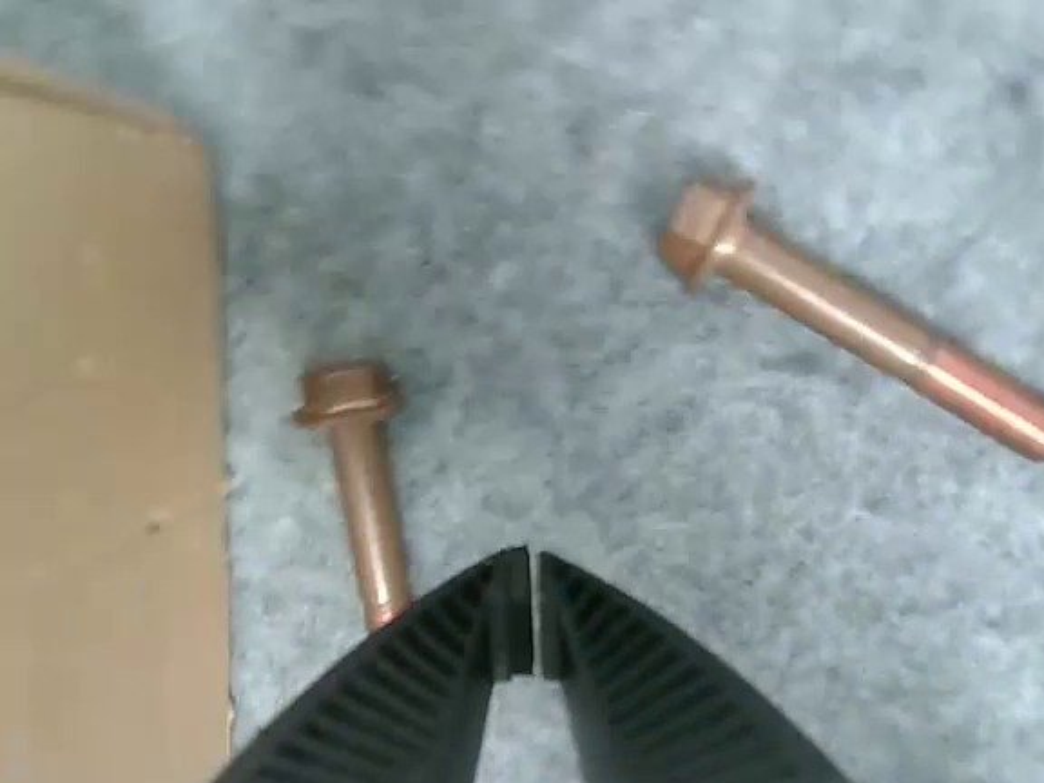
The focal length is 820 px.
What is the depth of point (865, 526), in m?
0.14
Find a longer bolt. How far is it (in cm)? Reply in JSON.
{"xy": [860, 319], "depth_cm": 12.1}
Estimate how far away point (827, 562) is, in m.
0.14
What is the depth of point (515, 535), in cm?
15.2
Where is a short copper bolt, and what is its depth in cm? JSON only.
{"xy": [361, 488], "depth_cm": 14.5}
